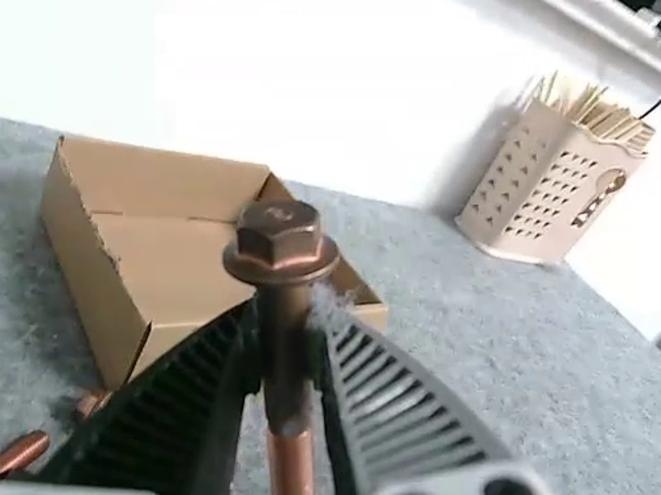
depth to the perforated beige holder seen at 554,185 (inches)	24.3
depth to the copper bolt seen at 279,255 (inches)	4.3
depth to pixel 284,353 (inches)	4.6
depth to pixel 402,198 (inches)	25.7
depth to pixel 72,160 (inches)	13.4
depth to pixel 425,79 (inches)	22.4
